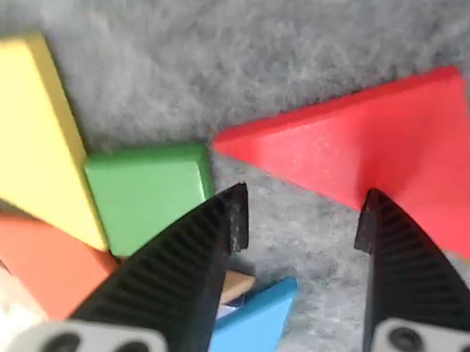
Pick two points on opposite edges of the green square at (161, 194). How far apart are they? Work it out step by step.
True span ~ 3.6 cm
Edges: (96, 207), (213, 184)
Apparent span = sqrt((213 - 96)**2 + (207 - 184)**2) = 119 px
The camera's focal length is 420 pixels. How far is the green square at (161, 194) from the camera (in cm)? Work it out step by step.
Distance from the camera = focal length * true span / apparent span = 420 * 3.6 / 119 = 12.7 cm
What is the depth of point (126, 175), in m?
0.123
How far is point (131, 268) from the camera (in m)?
0.090
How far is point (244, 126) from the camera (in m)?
0.121
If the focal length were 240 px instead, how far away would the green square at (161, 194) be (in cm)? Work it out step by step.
Distance from the camera = focal length * true span / apparent span = 240 * 3.6 / 119 = 7.3 cm
